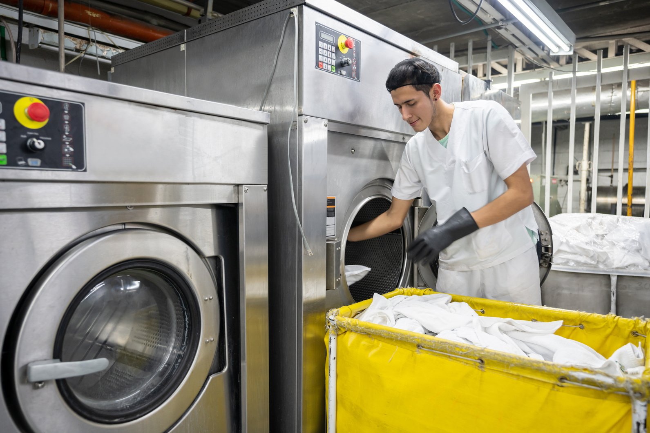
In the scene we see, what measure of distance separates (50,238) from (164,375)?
0.52 meters

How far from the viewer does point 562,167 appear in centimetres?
714

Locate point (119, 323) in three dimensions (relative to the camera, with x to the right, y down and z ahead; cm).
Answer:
(-57, 29, 115)

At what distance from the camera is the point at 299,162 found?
145cm

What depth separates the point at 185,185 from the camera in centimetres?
119

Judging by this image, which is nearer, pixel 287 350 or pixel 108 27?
pixel 287 350

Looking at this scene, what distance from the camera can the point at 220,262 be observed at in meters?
1.35

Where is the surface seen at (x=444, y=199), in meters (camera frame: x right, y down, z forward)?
(0.52, -0.07, 1.81)

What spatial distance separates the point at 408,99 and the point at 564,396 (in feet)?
3.77

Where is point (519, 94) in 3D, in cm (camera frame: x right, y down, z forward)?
(206, -130, 441)

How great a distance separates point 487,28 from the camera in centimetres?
378

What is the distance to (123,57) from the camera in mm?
2201

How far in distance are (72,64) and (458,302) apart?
95.2 inches

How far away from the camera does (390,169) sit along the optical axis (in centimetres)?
198

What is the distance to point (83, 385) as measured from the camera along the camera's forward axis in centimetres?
109

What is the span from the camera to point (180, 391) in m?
1.22

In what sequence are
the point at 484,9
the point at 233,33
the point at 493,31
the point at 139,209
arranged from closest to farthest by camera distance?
the point at 139,209 < the point at 233,33 < the point at 484,9 < the point at 493,31

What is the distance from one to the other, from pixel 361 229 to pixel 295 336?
62cm

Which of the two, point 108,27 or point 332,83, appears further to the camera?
point 108,27

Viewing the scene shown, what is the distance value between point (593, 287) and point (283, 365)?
2.35m

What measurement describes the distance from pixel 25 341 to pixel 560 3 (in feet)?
13.9

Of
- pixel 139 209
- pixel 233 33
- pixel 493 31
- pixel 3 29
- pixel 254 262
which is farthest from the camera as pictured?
pixel 493 31

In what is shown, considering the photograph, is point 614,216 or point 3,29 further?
point 614,216
